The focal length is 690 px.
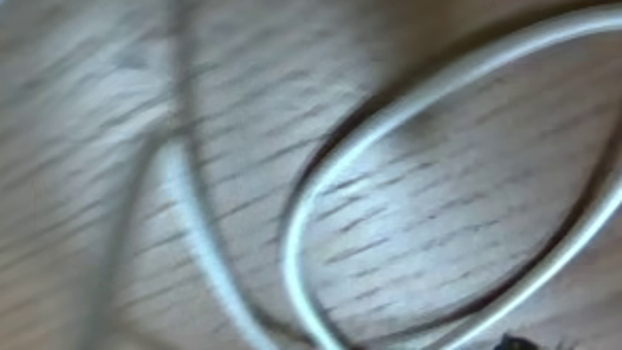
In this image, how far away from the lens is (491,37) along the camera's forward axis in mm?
98

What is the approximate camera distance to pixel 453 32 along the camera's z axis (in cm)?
9.7

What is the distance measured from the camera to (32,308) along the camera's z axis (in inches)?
4.73

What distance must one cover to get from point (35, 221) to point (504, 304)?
0.084 metres

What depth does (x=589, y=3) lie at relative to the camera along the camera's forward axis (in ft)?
0.319

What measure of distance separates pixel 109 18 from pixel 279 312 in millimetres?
65

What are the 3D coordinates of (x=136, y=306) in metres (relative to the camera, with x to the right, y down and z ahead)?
(-0.032, 0.024, 0.123)

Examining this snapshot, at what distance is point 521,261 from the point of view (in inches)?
5.02

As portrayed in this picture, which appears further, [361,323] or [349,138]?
[361,323]

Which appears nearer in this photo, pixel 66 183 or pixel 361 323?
pixel 66 183

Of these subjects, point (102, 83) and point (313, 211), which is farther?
point (313, 211)

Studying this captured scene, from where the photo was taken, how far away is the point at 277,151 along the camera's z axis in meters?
0.105

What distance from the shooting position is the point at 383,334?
5.36 inches

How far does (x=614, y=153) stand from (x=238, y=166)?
0.056m

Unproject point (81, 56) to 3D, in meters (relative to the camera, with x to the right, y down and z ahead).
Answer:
(-0.031, -0.016, 0.090)

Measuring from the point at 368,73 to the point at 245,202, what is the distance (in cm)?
2.8

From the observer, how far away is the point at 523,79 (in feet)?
0.339

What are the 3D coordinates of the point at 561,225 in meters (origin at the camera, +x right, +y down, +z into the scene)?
(0.040, 0.008, 0.123)

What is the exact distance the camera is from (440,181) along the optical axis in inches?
4.46

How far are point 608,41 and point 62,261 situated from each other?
0.290 feet

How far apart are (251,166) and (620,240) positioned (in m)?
0.064
